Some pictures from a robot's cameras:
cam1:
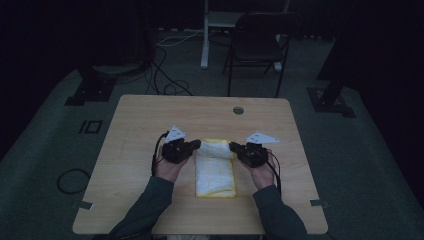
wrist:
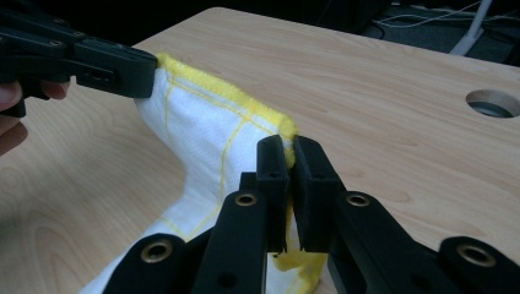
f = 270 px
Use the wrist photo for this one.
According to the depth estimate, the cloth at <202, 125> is 12.4 centimetres from the camera.
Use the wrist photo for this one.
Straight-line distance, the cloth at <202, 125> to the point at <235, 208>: 6.5 centimetres.
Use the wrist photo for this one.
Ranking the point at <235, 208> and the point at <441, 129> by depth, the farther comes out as the point at <441, 129>.
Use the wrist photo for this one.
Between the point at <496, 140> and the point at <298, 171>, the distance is 26.5 centimetres.
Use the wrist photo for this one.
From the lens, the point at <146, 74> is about 14.8 centimetres away.
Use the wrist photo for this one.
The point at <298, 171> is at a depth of 8.7 centimetres.
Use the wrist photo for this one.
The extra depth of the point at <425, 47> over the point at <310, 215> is 143.6 centimetres.
